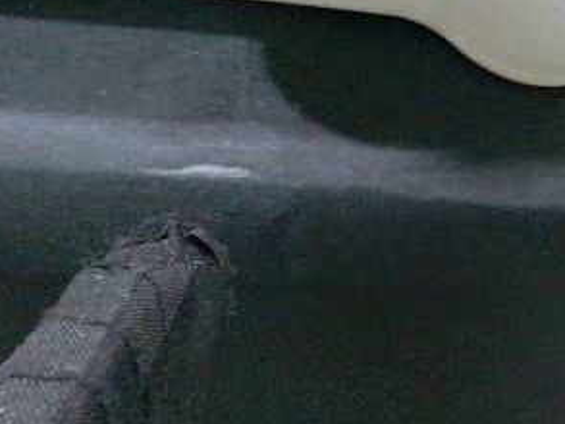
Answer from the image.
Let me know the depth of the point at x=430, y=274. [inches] Close to 7.9 inches.
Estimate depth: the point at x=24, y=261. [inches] It's about 7.6 inches away.
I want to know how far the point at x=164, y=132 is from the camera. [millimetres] Approximately 190 millimetres.
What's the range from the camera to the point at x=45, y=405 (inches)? Roughly 2.7 inches.
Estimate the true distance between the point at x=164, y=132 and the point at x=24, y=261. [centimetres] Around 4.4 centimetres, point to point.
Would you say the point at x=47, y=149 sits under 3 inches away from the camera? No
